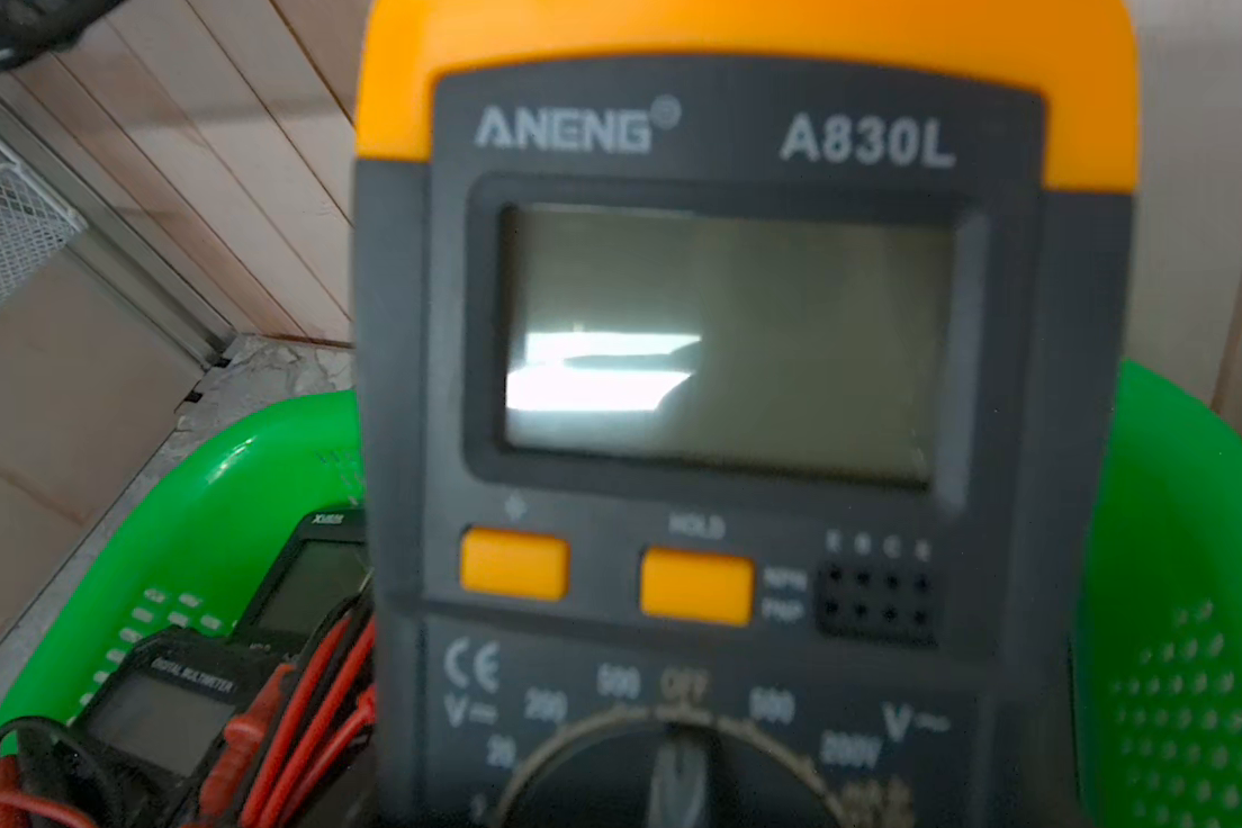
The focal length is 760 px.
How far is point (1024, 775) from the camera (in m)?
0.067
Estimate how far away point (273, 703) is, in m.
0.166
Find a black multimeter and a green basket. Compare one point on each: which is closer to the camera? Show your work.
Black multimeter: pixel (746, 212), depth ≈ 6.4 cm
Green basket: pixel (1241, 779), depth ≈ 15.6 cm
Comparison: 6.4 < 15.6
Answer: black multimeter
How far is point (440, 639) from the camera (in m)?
0.071
